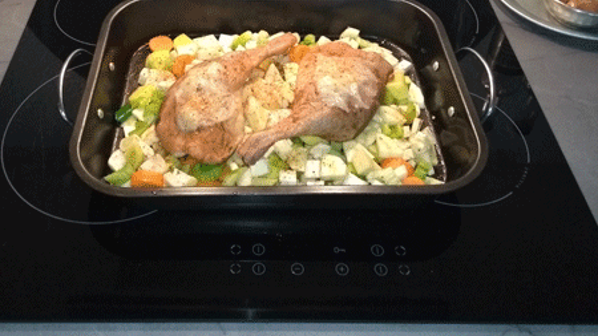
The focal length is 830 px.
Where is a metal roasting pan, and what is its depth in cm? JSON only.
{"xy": [277, 16], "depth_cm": 95.3}
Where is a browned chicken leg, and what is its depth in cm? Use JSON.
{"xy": [327, 98], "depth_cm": 81.4}
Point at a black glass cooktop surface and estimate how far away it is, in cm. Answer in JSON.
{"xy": [270, 250], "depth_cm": 74.9}
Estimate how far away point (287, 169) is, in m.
0.810
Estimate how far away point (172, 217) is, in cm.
77.5
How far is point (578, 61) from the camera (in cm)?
92.7
